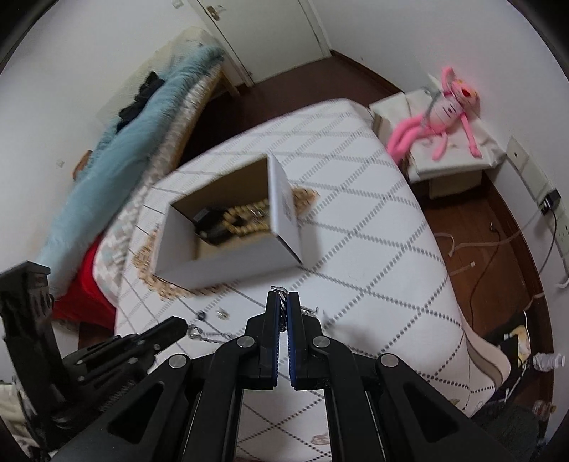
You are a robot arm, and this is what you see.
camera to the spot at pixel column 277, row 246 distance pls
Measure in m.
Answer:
Its depth is about 0.205 m.
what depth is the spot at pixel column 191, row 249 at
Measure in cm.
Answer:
Around 32.2 cm.
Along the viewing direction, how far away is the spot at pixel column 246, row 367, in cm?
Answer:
Roughly 6.3 cm from the viewpoint.
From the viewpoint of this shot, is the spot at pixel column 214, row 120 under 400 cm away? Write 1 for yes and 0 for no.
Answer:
1
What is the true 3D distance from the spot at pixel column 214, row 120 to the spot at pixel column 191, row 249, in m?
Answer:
Around 1.821 m.
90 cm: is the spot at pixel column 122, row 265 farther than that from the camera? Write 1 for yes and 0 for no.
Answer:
0
